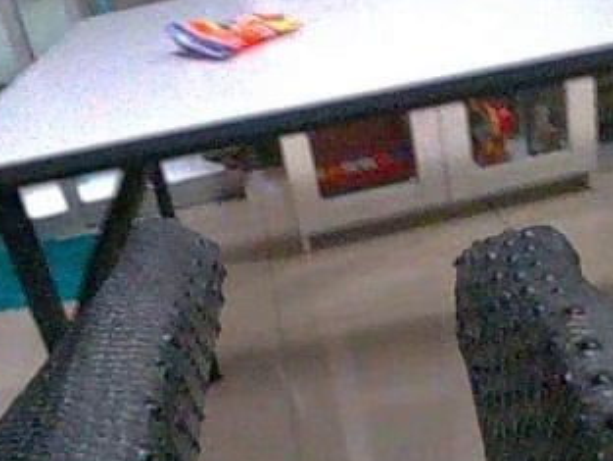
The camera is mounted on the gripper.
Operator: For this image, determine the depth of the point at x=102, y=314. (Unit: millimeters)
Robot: 76
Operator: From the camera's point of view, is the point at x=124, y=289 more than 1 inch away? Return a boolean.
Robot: true
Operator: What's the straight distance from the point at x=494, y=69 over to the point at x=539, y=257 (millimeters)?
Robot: 554
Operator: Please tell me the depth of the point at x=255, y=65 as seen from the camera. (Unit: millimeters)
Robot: 768
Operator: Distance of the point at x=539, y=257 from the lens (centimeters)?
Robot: 9.2
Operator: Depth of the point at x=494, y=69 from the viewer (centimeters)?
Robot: 61.7
